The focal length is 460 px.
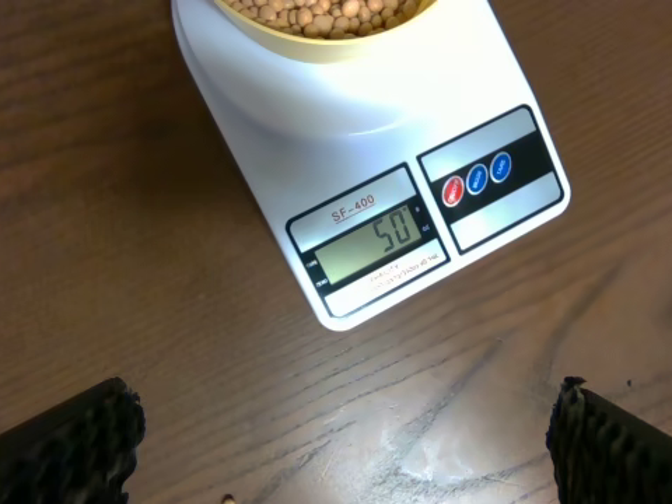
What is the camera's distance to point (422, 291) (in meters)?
0.245

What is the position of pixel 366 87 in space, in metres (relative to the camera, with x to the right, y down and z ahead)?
(0.014, -0.075, 0.206)

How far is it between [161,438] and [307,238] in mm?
125

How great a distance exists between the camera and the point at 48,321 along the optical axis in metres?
0.227

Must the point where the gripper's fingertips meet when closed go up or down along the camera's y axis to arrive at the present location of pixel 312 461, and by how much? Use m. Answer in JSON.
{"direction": "down", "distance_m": 0.075}

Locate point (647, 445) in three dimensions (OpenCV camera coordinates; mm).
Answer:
(50, 31, 70)

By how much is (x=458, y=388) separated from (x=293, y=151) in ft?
0.500

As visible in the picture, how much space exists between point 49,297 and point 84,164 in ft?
0.223

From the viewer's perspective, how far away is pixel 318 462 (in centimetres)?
23.7

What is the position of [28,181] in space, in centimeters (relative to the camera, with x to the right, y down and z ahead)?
(-15.1, -3.5, 22.8)

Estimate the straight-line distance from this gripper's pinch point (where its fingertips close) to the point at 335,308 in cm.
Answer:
12.8

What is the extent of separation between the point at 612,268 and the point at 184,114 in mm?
252

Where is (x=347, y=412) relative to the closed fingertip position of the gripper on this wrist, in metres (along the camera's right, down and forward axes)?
(0.004, 0.051, 0.144)

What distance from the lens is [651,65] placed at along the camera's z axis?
0.863 ft

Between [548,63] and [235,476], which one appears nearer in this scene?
[235,476]

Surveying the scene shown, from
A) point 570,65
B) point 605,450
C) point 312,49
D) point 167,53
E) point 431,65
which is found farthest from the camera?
point 570,65

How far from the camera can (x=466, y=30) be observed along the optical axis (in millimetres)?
226

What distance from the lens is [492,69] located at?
0.752 ft

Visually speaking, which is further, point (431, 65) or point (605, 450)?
point (431, 65)

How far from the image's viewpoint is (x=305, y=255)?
8.65 inches

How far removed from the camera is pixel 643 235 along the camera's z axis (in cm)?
25.9

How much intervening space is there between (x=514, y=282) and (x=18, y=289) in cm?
25.5

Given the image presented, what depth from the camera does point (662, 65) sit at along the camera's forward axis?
264mm

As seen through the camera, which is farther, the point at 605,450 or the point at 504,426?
the point at 504,426

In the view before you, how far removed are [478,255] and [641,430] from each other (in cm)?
16.4

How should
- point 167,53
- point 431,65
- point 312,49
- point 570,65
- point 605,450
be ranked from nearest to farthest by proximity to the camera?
1. point 605,450
2. point 312,49
3. point 431,65
4. point 167,53
5. point 570,65

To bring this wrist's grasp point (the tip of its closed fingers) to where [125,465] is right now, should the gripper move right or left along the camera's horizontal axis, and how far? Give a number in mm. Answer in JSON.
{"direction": "left", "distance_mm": 47}
